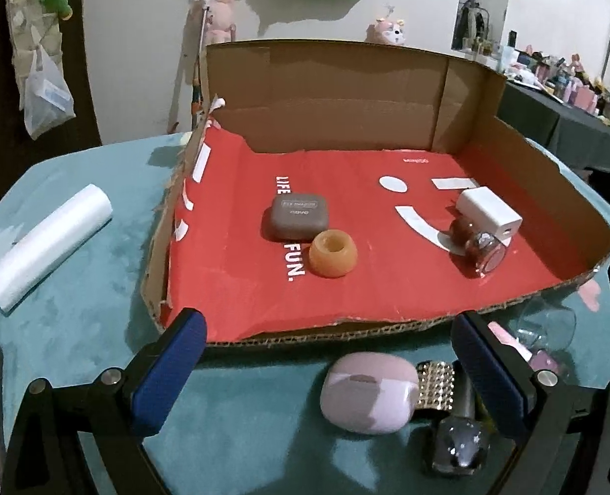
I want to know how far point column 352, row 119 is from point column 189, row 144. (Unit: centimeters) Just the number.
20.2
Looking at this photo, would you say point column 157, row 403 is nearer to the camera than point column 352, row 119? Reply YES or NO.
YES
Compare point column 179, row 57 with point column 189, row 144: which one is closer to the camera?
point column 189, row 144
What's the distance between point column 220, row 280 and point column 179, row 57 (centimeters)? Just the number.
131.9
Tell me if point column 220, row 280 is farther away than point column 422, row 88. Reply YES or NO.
NO
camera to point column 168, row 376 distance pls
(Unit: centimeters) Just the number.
8.1
